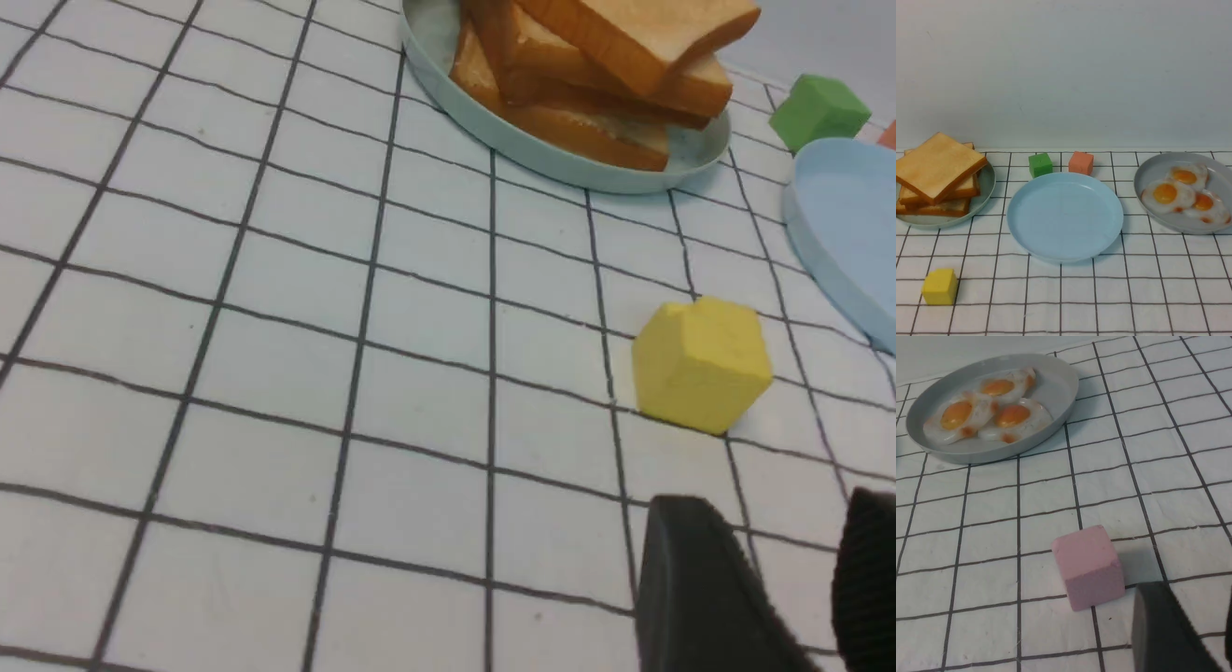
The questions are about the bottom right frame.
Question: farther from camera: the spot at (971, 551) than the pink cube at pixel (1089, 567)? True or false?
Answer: true

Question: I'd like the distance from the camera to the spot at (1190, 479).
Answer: 33.5 cm

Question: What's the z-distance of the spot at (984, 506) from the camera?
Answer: 35.2 cm

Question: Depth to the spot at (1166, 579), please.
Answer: 27.5 cm

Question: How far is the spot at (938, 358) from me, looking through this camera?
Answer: 54.4 cm

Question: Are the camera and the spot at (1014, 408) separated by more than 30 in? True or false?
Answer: false

